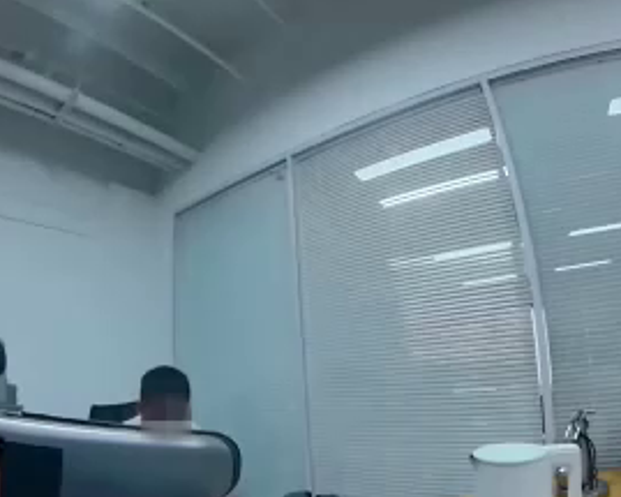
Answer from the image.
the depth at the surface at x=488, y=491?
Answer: 0.454 meters.
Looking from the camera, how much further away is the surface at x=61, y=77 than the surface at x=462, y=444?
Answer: 0.995 meters.
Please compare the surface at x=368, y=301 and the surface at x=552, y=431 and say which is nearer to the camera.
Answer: The surface at x=552, y=431.
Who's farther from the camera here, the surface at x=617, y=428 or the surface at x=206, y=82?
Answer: The surface at x=206, y=82.
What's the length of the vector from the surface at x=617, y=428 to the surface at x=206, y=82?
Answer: 3.270 meters.
